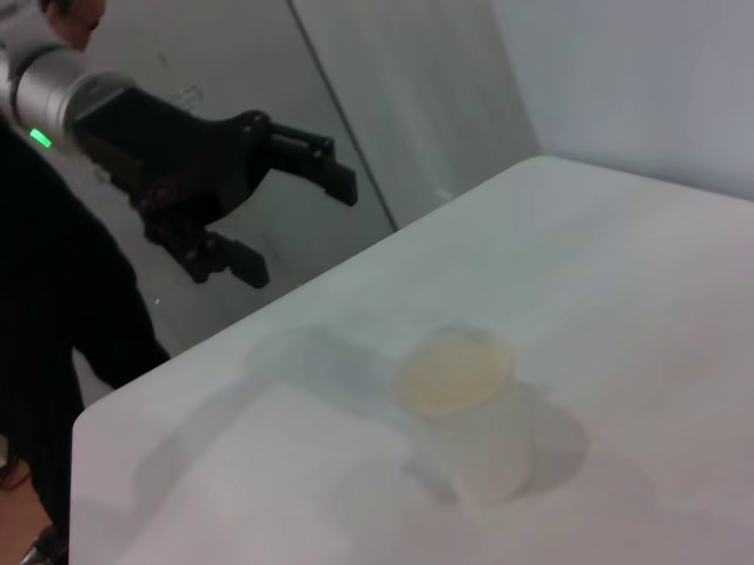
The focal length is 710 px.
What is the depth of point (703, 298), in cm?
50.0
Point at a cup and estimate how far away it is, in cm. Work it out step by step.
Location: (456, 387)
Edge pixels: (431, 340), (524, 483)
Apparent size = √((524 − 431)² + (483 − 340)²) = 171 px
True size ≈ 9.8 cm
Depth = focal length × true size ÷ apparent size = 710 × 9.8 ÷ 171 = 40.7 cm
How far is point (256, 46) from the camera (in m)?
1.293
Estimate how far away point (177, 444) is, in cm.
59.6
